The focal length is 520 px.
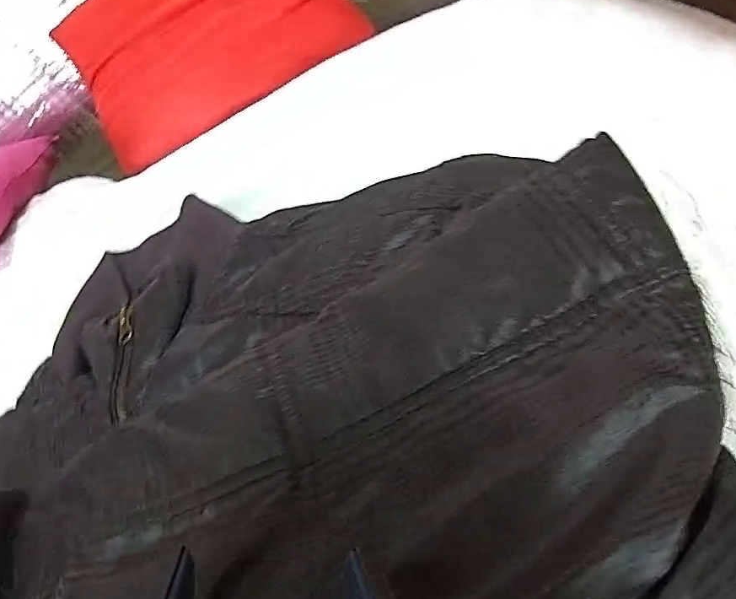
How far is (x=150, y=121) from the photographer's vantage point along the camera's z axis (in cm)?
63.8

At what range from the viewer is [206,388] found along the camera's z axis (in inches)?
7.85

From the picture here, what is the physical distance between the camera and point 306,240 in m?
0.264

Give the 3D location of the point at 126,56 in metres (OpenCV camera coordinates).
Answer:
(-0.323, -0.378, 0.654)

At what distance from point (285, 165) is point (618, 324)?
0.303 meters

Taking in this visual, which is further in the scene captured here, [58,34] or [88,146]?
[88,146]

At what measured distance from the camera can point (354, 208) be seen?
26.3 cm

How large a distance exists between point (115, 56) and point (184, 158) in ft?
0.989

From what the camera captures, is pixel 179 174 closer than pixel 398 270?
No

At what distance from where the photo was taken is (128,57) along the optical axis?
0.653m

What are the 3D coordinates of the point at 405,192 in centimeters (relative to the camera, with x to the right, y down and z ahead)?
(1.9, -5.2, 25.0)

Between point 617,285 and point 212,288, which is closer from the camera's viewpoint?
point 617,285

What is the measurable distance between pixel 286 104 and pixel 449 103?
0.677 ft

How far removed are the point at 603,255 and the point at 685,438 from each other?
6.4 cm

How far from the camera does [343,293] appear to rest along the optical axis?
8.85 inches

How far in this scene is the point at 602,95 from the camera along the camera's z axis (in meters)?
0.295

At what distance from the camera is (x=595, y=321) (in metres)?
0.137

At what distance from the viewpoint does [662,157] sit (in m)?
0.237

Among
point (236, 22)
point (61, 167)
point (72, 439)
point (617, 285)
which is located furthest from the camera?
point (61, 167)

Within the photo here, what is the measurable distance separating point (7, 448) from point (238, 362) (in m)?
0.227

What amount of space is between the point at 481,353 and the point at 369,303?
2.01 inches

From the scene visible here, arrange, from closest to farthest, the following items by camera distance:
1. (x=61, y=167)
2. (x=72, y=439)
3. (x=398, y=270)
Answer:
(x=398, y=270) → (x=72, y=439) → (x=61, y=167)

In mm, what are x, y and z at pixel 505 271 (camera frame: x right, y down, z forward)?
(44, -10, 163)
